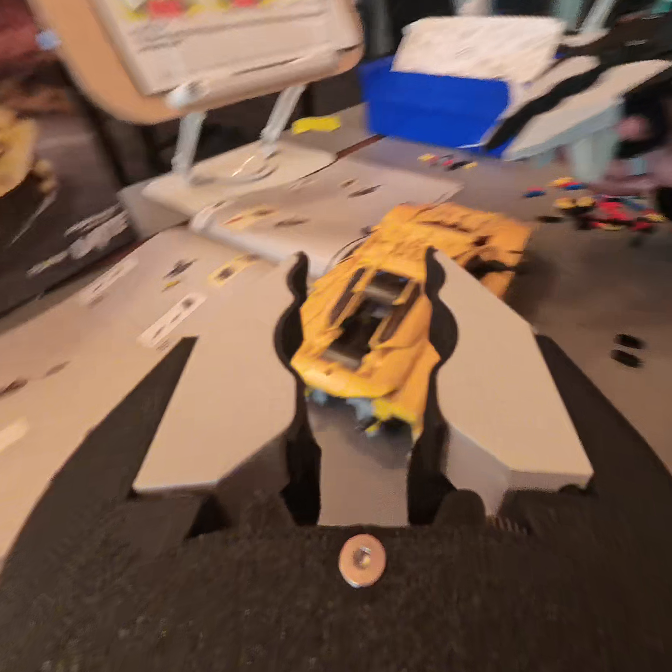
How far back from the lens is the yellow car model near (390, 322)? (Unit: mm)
218

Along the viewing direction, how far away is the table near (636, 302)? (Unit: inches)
11.2

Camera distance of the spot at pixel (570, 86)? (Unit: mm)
225

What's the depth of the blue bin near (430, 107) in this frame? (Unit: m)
0.521

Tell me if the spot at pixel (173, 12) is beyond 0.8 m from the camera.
nope

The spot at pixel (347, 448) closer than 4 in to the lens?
nope

